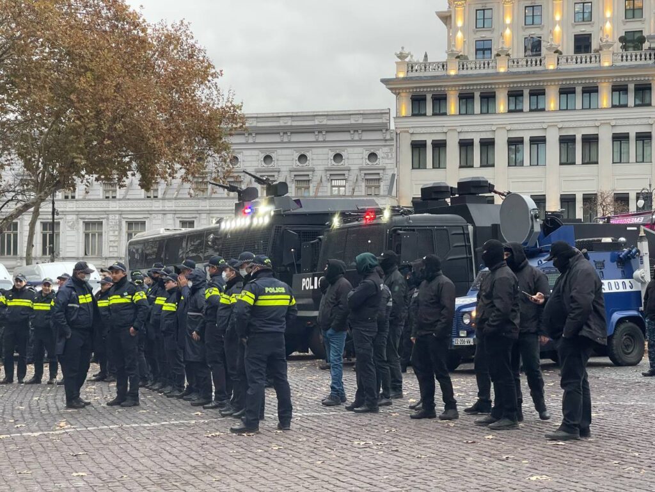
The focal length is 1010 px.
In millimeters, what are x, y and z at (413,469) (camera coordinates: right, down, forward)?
(746, 1934, 8742)

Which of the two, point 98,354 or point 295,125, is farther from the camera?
point 295,125

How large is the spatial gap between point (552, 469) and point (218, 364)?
5548mm

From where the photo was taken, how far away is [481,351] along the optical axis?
11.6 meters

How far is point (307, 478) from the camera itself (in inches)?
332

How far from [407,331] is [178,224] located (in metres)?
52.6

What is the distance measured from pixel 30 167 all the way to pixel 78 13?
16.5 feet

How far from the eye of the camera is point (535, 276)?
11.2 meters

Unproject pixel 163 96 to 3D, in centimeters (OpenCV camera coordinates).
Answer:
(-518, -472, 3183)

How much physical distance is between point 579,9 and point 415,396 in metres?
65.2

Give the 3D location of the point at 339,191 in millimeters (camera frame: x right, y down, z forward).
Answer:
(795, -3673, 67688)

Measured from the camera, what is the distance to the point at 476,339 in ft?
37.5

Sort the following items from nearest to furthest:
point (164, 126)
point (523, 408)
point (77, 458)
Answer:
point (77, 458)
point (523, 408)
point (164, 126)

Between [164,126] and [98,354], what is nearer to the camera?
[98,354]

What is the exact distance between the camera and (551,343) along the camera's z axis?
1583 centimetres

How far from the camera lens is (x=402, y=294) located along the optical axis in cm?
1384

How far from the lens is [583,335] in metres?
9.80

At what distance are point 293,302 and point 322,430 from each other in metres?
1.52

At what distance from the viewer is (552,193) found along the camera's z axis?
6844cm

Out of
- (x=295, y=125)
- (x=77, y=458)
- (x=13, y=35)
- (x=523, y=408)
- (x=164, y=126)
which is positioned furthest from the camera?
(x=295, y=125)

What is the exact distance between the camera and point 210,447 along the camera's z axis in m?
10.1

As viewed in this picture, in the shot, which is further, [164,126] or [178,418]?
[164,126]

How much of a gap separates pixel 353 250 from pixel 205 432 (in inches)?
309
